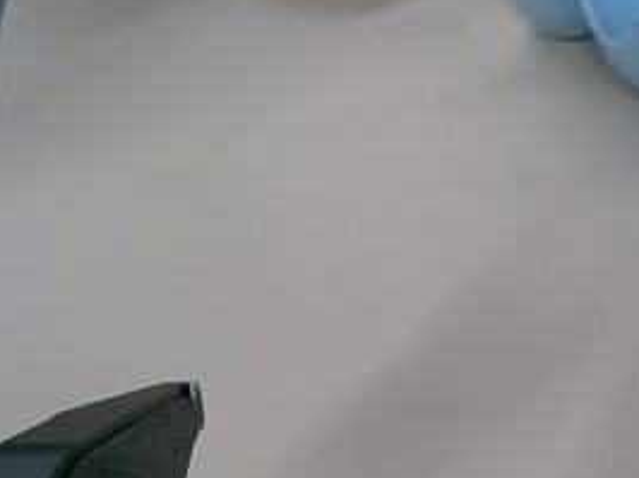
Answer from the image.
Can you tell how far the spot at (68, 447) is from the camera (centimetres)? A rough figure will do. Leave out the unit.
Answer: 8
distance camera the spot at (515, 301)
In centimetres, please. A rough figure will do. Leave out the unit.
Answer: 20
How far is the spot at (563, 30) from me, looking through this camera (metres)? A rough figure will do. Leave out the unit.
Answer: 0.28
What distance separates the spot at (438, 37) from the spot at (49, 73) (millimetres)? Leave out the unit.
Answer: 114
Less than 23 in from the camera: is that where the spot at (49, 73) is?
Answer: yes
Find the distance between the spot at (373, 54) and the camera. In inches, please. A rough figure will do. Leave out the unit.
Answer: 11
